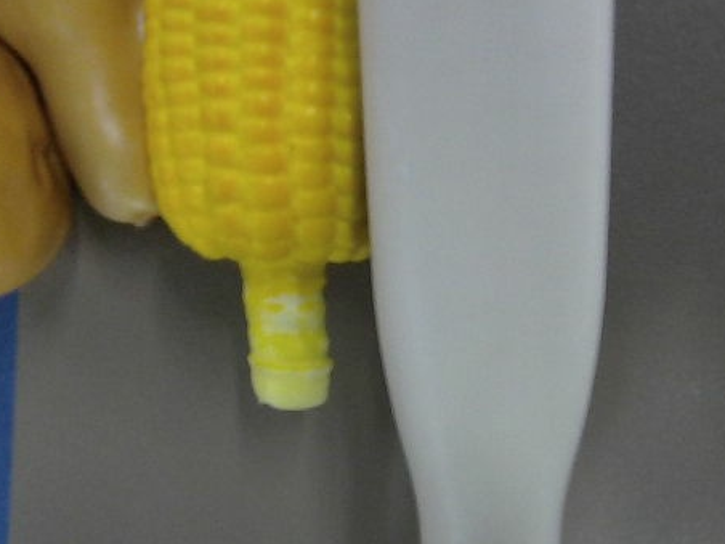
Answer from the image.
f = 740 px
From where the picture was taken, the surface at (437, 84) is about 11.3 centimetres away.
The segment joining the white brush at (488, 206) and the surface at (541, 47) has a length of 2.5 centimetres.
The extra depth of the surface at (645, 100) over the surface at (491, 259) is 4.5 centimetres.
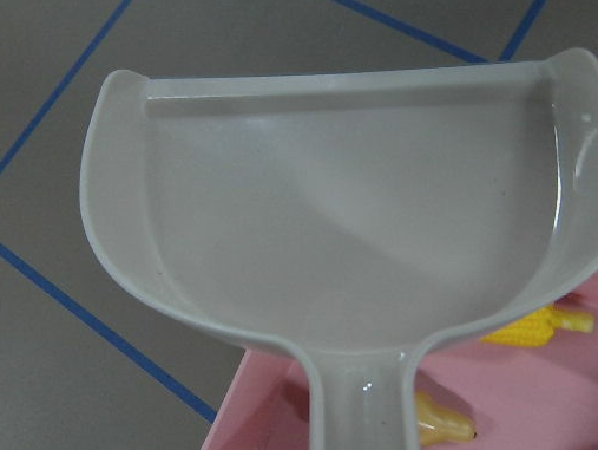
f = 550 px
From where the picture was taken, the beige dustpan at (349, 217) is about 24.7 centimetres away.
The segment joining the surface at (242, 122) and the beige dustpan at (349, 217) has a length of 6.9 centimetres.
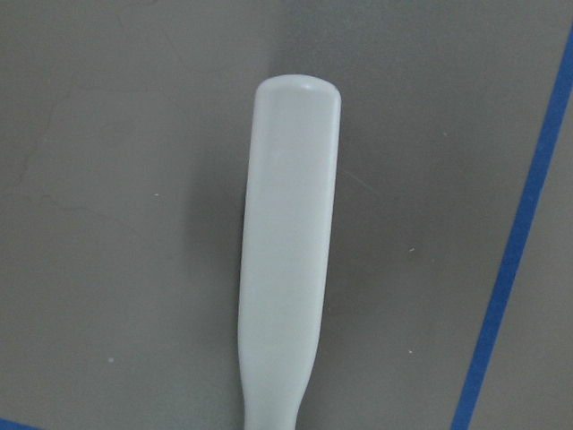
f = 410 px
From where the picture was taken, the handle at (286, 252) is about 19.5 centimetres away.
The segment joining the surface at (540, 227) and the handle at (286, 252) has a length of 14.9 centimetres.
